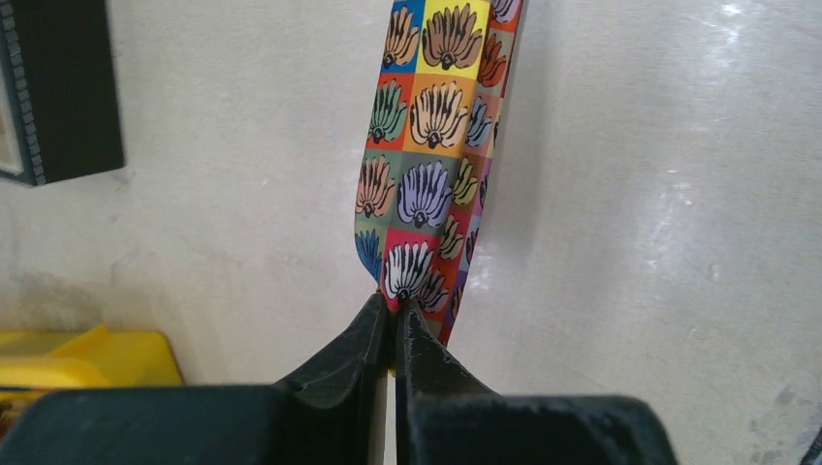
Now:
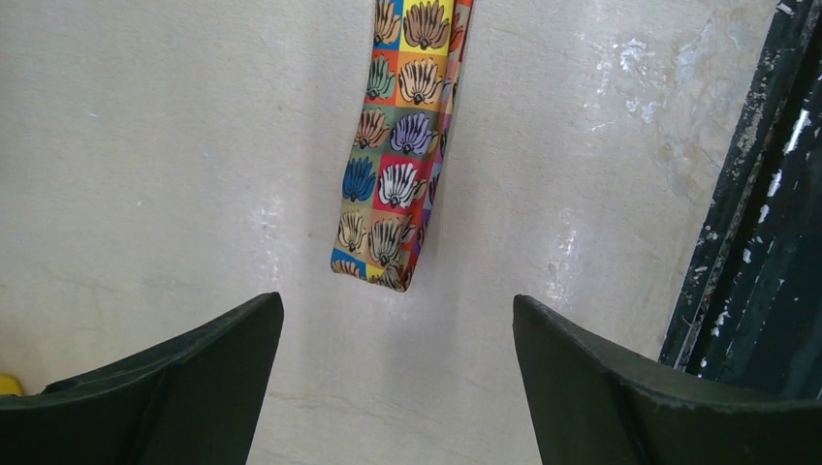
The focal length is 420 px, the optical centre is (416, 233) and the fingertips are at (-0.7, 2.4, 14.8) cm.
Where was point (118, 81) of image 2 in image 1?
[248, 60]
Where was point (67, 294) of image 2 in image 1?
[203, 265]
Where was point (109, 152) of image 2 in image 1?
[238, 131]
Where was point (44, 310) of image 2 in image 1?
[184, 278]
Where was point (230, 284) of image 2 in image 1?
[347, 265]
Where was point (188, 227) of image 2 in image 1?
[309, 206]
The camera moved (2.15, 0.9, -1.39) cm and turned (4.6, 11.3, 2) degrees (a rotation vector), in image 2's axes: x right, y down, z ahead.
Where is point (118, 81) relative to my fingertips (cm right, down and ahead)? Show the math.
Same point in image 1: (248, 60)
Lens distortion: small, but the parallax is too slight for a reliable depth
Estimated depth ≈ 19.5 cm
Right of the camera ≈ -14.0 cm
Down from the camera ≈ -7.2 cm
From the fingertips = (right, down, depth) - fingertips = (-14.0, -7.2, 19.5) - (-0.7, 2.4, 14.8) = (-13.3, -9.6, 4.7) cm
Would closing now pinch that exact spot? no
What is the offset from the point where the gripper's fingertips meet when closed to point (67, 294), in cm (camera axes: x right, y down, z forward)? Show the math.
Same point in image 1: (203, 265)
Lens distortion: small
Without the rotation = (203, 265) rotated by (-4.6, -11.3, -2) degrees = (84, 316)
Disparity in y = 316 - 294 = 22 px
Pixels from centre = 316 - 233 = 83 px
Depth = (focal length * move down - pixels from centre * move ahead) / disparity = (420 * 0.9 - 83 * (-1.39)) / 22 = (378 - (-115.37)) / 22 = 493.37 / 22 = 22.4 cm
Right of the camera ≈ -18.9 cm
Down from the camera ≈ 3.3 cm
From the fingertips = (right, down, depth) - fingertips = (-18.9, 3.3, 22.4) - (-0.7, 2.4, 14.8) = (-18.2, 0.9, 7.6) cm
Would closing now pinch that exact spot? no
